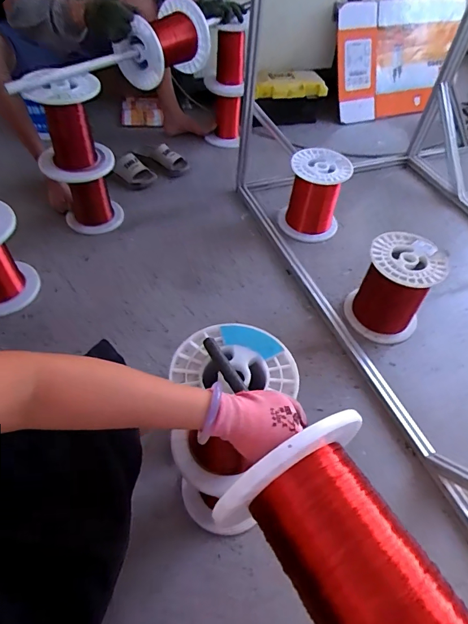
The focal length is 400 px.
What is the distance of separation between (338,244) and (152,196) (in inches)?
27.96

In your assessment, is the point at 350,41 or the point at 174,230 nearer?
the point at 174,230

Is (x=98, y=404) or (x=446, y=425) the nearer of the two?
(x=98, y=404)

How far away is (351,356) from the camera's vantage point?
106.5cm

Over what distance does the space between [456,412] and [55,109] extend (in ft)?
4.29

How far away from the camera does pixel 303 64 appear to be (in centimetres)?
182.8

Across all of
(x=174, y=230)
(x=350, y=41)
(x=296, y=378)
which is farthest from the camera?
(x=350, y=41)

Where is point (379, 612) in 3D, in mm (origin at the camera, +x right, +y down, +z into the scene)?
(123, 254, 341)

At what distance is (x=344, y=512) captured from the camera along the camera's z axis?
381 mm

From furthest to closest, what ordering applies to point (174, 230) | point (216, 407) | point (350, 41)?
point (350, 41) > point (174, 230) > point (216, 407)

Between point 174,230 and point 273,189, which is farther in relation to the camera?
point 273,189

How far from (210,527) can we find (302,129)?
1695 millimetres

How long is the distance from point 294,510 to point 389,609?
0.350 ft

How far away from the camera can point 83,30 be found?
1203 mm

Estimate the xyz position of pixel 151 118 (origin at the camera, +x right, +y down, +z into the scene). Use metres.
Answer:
(-0.363, -0.854, 1.783)

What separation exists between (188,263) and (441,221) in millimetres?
938

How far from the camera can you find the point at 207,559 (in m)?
0.77

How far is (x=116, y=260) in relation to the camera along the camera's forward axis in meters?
1.29

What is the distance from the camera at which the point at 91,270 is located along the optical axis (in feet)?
4.16

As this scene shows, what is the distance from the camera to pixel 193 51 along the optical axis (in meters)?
1.27

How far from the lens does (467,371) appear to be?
3.657ft

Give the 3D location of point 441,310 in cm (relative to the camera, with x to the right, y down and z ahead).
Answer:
(63.8, -0.4, 124.4)

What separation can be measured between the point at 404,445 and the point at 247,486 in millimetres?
693
